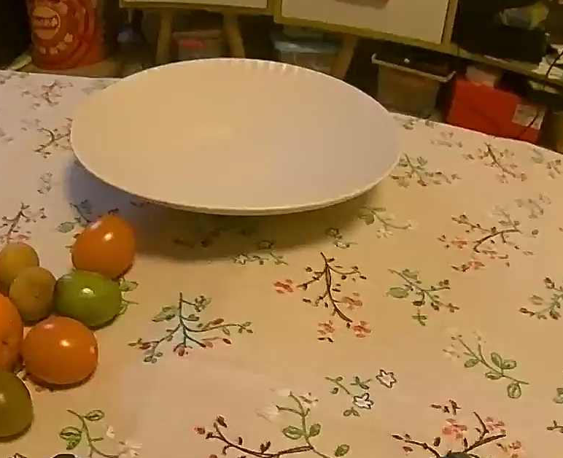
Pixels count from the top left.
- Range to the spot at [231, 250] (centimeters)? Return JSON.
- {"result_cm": 29.4}
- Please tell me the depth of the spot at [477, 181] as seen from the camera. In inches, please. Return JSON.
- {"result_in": 14.8}
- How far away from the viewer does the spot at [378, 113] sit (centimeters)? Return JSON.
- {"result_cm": 37.0}
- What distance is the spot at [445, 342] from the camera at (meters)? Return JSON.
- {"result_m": 0.252}
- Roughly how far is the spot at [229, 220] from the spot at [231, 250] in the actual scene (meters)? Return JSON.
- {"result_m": 0.031}
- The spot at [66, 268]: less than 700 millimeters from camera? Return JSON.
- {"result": true}
